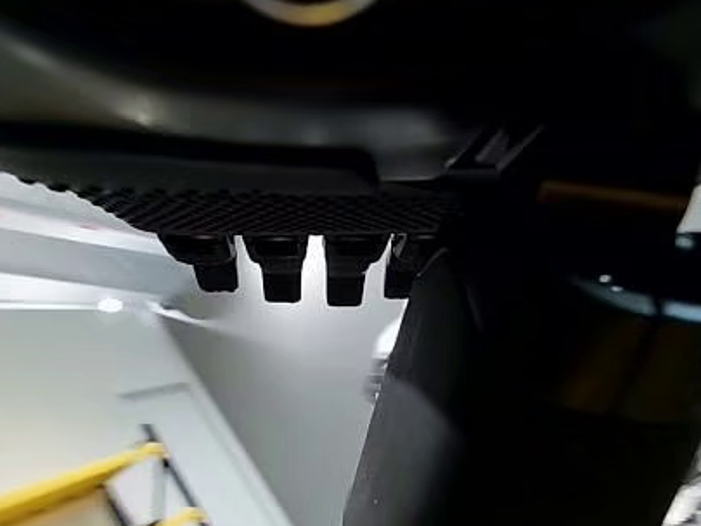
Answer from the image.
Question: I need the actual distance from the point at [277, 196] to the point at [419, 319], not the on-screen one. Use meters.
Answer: Approx. 0.025 m

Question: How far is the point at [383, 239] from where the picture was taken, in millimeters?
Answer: Approx. 107 mm

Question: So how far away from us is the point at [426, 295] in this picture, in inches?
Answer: Approx. 2.6 in

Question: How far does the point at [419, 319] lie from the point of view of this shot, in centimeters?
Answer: Approx. 6.7 cm

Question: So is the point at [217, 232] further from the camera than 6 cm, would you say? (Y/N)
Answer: Y

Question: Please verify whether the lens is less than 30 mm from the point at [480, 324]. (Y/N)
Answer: N

